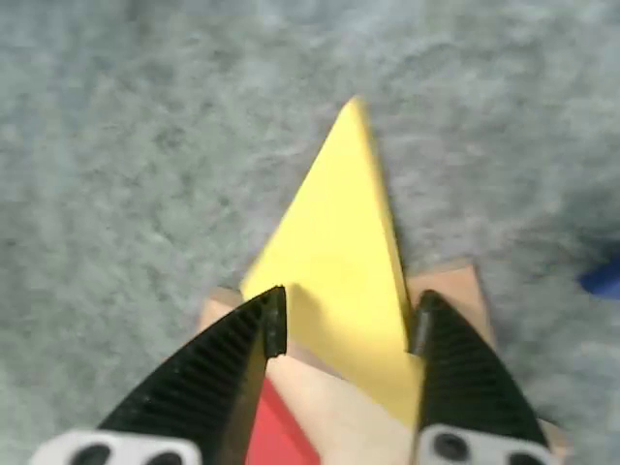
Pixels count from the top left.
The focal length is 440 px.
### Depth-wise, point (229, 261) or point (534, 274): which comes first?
point (534, 274)

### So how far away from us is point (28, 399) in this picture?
7.9 in

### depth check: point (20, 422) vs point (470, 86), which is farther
point (20, 422)

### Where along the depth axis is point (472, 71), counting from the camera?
3.9 in

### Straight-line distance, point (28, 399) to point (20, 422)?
0.9 in

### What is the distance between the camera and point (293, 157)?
4.7 in

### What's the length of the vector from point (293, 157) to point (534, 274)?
2.8 in

